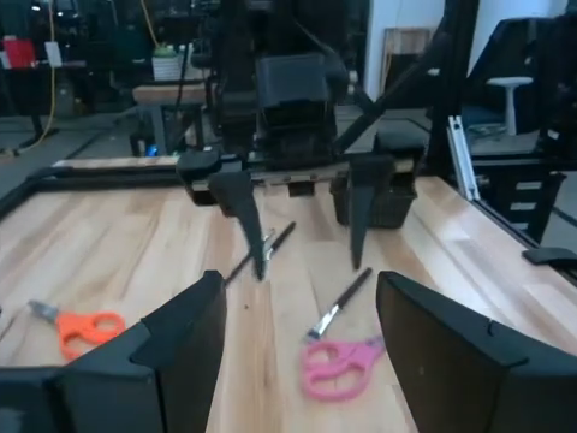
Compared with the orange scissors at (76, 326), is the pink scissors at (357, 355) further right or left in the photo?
Right

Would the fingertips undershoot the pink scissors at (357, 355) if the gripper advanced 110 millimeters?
Yes

